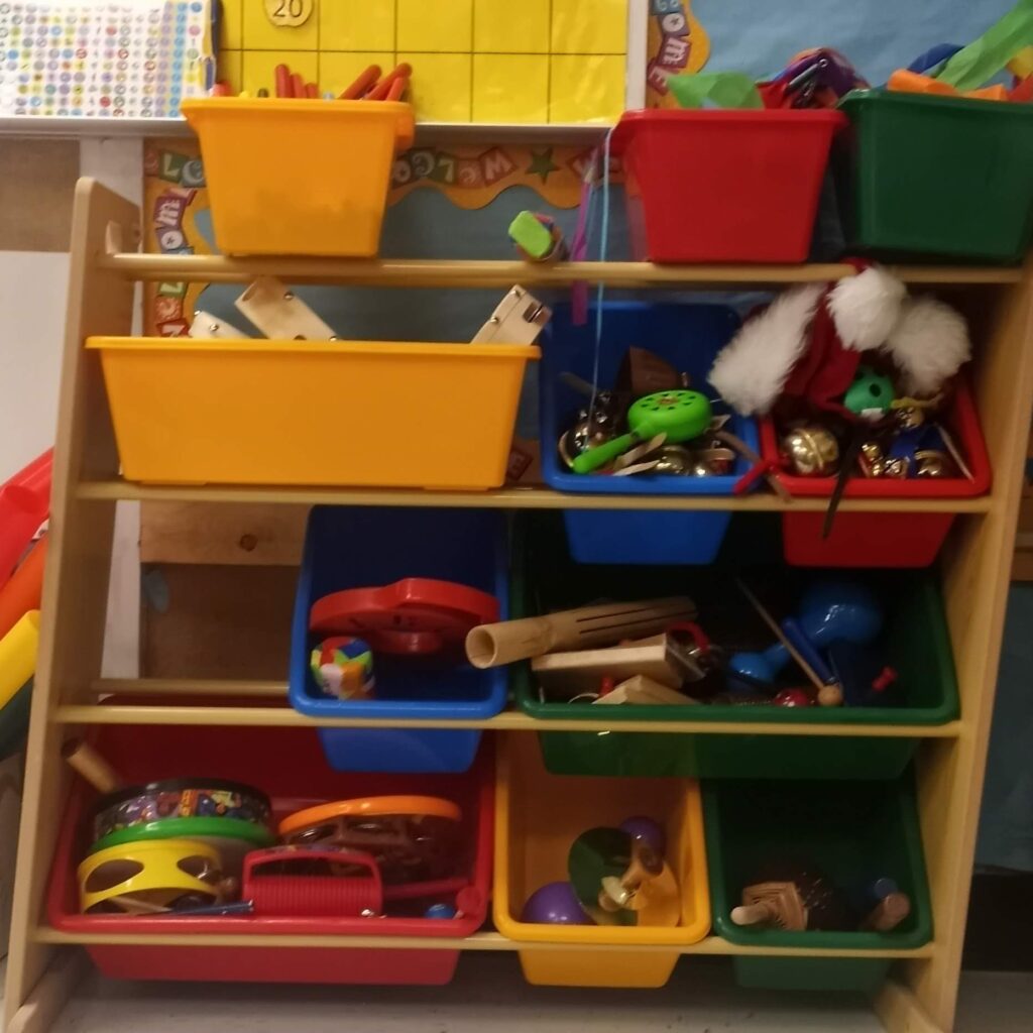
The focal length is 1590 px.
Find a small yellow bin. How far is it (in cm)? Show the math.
Location: (312, 413)
Edges: (111, 406), (513, 416)
Apparent size = sqrt((513 - 111)**2 + (416 - 406)**2) = 402 px
True size ~ 35.5 cm
Depth = focal length * true size / apparent size = 1590 * 35.5 / 402 = 140.4 cm
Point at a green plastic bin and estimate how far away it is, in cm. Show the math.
Location: (728, 752)
Edges: (514, 665), (954, 715)
Apparent size = sqrt((954 - 514)**2 + (715 - 665)**2) = 443 px
True size ~ 41.7 cm
Depth = focal length * true size / apparent size = 1590 * 41.7 / 443 = 149.7 cm
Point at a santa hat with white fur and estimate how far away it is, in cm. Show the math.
Location: (837, 341)
Edges: (714, 366), (963, 320)
Apparent size = sqrt((963 - 714)**2 + (366 - 320)**2) = 253 px
True size ~ 22.8 cm
Depth = focal length * true size / apparent size = 1590 * 22.8 / 253 = 143.3 cm
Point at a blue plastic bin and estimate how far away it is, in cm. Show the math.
Location: (399, 678)
Edges: (399, 510), (399, 771)
Apparent size = 771 - 510 = 261 px
True size ~ 25.9 cm
Depth = focal length * true size / apparent size = 1590 * 25.9 / 261 = 157.8 cm
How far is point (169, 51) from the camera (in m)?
1.598
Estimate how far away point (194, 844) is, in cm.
145.4
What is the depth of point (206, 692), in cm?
156.5
